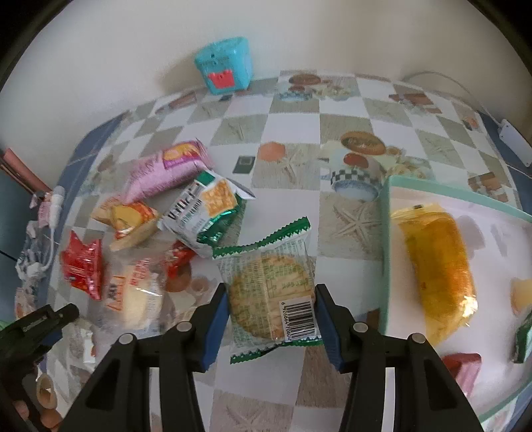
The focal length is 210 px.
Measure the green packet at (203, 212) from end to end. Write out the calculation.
Real span ≈ 6.6 cm
Endpoints: (182, 242), (228, 179)
Span in pixels = √((228 − 182)² + (242 − 179)²) = 78 px
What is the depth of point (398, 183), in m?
0.145
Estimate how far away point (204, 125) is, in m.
0.251
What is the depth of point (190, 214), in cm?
16.0
